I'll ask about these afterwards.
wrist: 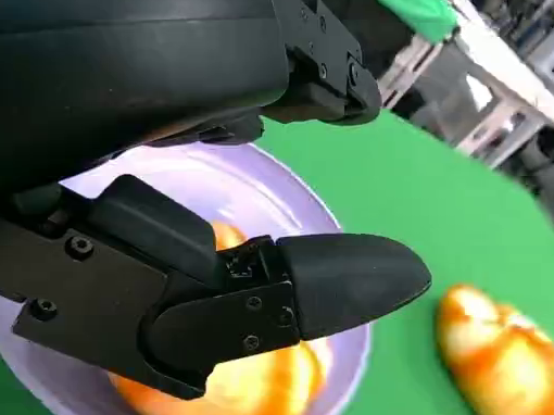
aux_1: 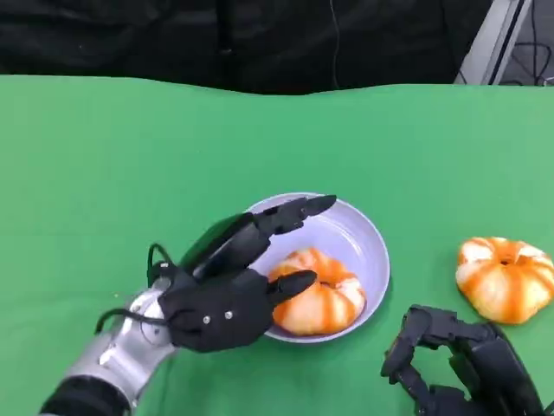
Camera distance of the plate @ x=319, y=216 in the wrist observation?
28.4 centimeters
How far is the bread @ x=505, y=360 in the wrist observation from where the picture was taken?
25.7 centimeters
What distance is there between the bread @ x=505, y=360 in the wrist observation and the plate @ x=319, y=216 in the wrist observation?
14.7 centimeters
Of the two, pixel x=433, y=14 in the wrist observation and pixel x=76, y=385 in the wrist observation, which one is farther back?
pixel x=433, y=14 in the wrist observation
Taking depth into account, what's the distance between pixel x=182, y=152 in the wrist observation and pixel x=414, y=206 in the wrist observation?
24.3 centimeters
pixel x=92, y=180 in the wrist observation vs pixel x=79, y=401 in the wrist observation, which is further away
pixel x=92, y=180 in the wrist observation
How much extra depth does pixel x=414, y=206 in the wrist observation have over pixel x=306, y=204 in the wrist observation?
12.9 centimeters
